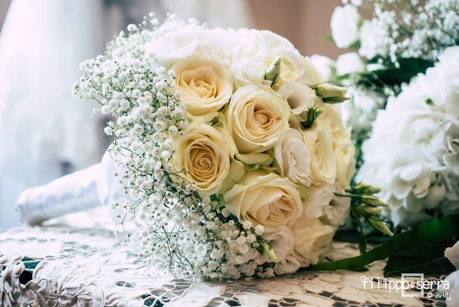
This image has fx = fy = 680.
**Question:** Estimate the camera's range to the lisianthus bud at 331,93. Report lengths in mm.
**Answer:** Around 573mm.

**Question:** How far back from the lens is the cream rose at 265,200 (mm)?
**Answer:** That's 503mm.

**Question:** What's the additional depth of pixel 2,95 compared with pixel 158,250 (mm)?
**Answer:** My estimate is 235mm.

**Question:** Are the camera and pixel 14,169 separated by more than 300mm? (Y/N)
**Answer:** Y.

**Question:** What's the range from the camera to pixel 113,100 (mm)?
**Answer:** Estimated at 511mm.

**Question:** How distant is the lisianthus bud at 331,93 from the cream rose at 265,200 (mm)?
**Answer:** About 125mm.

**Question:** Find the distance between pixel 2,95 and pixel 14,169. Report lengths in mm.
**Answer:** Looks like 87mm.

